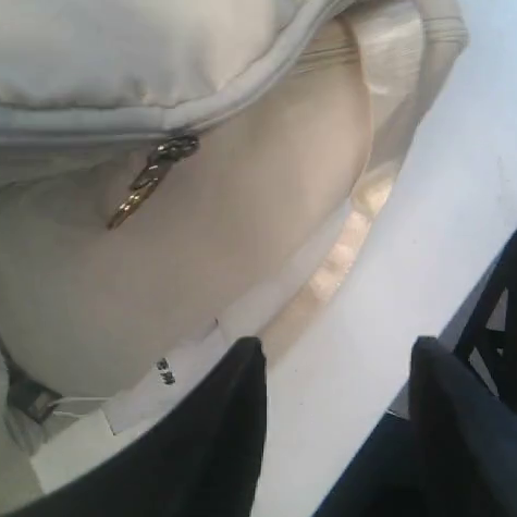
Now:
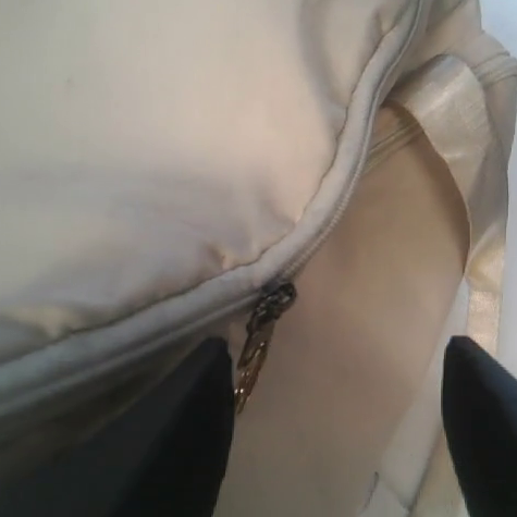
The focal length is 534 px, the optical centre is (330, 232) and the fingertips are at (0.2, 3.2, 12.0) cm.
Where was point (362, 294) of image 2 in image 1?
[259, 174]
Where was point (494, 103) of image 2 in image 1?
[431, 60]
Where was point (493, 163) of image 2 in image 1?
[408, 111]
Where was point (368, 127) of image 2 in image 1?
[308, 34]
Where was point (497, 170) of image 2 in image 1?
[410, 118]
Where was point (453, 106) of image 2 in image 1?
[393, 47]
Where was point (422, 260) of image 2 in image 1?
[320, 167]
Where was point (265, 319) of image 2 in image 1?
[165, 158]
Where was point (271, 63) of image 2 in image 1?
out of view
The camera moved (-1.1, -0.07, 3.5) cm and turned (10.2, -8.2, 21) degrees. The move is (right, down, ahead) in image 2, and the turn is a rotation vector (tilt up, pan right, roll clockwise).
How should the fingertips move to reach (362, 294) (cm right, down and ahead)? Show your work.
Same point in image 1: (259, 174)
Lens distortion: small
With the camera's turn undone = (259, 174) rotated by (-10.2, 8.2, -21) degrees = (336, 283)
Parallax in x = 336 - 362 = -26 px
Pixels from centre = 336 - 330 = 6 px
Depth = (focal length × move right - pixels from centre × move ahead) / parallax = (534 × (-1.1) - 6 × 3.5) / (-26) = (-587.4 - 21) / (-26) = -608.4 / (-26) = 23.4 cm
Right of the camera = (x - centre x) × depth / focal length = (362 - 330) × 23.4 / 534 = 1.4 cm
Down from the camera = (y - centre y) × depth / focal length = (294 - 232) × 23.4 / 534 = 2.7 cm
From the fingertips = (right, down, depth) - fingertips = (1.4, 2.7, 23.4) - (0.2, 3.2, 12.0) = (1.2, -0.5, 11.4) cm
Would the fingertips close on that exact spot? no
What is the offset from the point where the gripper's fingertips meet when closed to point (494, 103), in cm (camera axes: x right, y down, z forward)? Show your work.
Same point in image 1: (431, 60)
Lens distortion: small
With the camera's turn undone = (431, 60) rotated by (-10.2, 8.2, -21) degrees = (453, 117)
Parallax in x = 453 - 494 = -41 px
Pixels from centre = 453 - 330 = 123 px
Depth = (focal length × move right - pixels from centre × move ahead) / parallax = (534 × (-1.1) - 123 × 3.5) / (-41) = (-587.4 - 430.5) / (-41) = -1017.9 / (-41) = 24.8 cm
Right of the camera = (x - centre x) × depth / focal length = (494 - 330) × 24.8 / 534 = 7.6 cm
Down from the camera = (y - centre y) × depth / focal length = (103 - 232) × 24.8 / 534 = -6.0 cm
From the fingertips = (right, down, depth) - fingertips = (7.6, -6.0, 24.8) - (0.2, 3.2, 12.0) = (7.4, -9.2, 12.8) cm
Would the fingertips close on that exact spot? no
